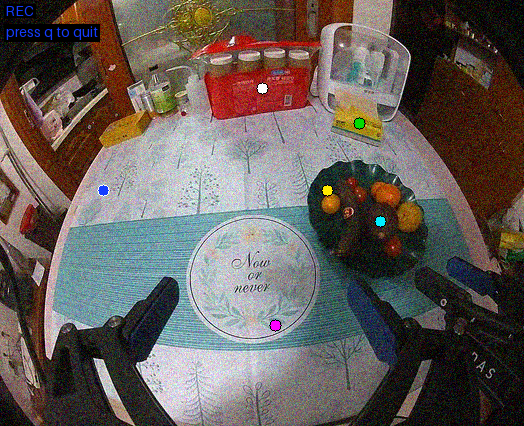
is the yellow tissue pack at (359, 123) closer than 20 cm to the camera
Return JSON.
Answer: {"result": false}
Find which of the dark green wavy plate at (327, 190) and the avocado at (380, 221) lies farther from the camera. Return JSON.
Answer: {"result": "dark green wavy plate"}
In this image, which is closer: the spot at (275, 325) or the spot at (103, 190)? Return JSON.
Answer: {"result": "spot at (275, 325)"}
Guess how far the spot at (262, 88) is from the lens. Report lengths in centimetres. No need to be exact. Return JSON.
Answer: {"result_cm": 44}
